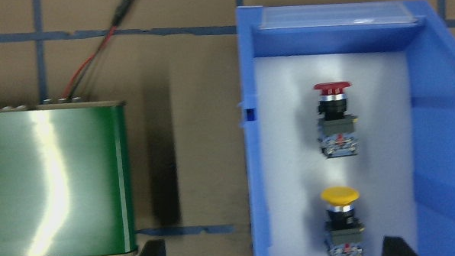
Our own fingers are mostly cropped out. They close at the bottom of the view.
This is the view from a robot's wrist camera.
[INFO] the yellow-capped button at 340,222 L/R of the fingertips: right
[INFO] hand-frame displacement to the red-capped button at 336,118: right 8.4 centimetres, up 3.3 centimetres, forward 22.3 centimetres
[INFO] TCP to the yellow-capped button at 340,222 along tool axis: 21.7 centimetres
